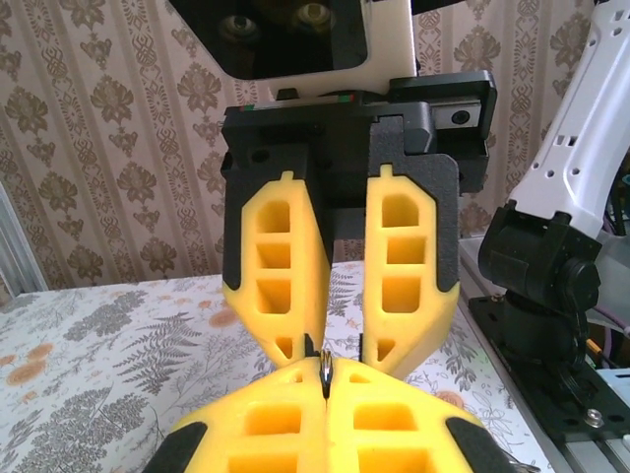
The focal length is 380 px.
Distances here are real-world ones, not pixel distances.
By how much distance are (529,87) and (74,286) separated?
2.848 feet

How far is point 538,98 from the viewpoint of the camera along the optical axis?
0.587 metres

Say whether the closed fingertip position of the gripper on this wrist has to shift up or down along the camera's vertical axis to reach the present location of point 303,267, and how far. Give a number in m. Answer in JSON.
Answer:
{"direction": "up", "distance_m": 0.026}

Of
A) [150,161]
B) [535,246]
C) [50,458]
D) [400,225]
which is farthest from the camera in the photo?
[150,161]

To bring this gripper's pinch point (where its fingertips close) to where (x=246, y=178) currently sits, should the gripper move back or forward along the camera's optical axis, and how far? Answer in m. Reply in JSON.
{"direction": "forward", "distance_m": 0.031}

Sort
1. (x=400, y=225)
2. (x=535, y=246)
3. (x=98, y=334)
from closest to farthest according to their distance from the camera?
1. (x=400, y=225)
2. (x=535, y=246)
3. (x=98, y=334)

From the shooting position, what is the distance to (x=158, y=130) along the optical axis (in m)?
0.610

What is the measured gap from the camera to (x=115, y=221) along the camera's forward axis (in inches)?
26.56

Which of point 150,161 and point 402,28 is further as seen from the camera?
point 150,161

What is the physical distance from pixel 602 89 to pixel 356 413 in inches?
13.73

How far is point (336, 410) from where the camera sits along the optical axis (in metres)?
0.067

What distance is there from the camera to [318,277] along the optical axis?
13.3 cm

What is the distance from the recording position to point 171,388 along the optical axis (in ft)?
1.327

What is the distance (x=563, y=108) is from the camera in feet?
1.059

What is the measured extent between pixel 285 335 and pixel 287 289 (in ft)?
0.046

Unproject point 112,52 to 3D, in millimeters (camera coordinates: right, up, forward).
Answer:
(-307, 275, 567)

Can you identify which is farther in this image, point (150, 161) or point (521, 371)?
point (150, 161)

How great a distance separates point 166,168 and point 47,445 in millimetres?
417

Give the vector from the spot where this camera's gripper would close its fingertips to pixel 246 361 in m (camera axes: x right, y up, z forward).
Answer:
(-0.083, -0.105, 0.337)

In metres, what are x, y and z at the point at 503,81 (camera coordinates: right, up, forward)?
(0.282, 0.237, 0.579)

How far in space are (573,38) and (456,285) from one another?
639 mm

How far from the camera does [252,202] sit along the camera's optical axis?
12.1cm

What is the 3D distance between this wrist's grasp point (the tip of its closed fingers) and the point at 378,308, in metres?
0.023

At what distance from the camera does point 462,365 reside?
38.7 centimetres

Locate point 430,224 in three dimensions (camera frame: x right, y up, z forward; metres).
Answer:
(0.031, 0.004, 0.107)
